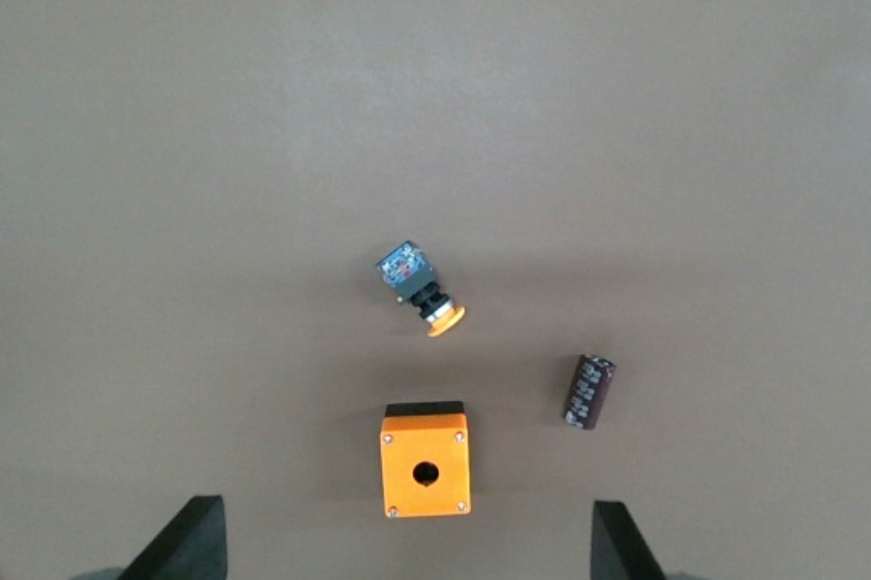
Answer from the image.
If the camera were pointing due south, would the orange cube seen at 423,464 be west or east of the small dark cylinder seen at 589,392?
east
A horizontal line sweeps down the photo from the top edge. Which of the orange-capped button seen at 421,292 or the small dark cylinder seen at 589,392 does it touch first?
the orange-capped button
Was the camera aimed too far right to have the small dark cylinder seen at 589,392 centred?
no
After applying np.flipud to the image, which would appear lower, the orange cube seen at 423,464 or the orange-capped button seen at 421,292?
the orange-capped button
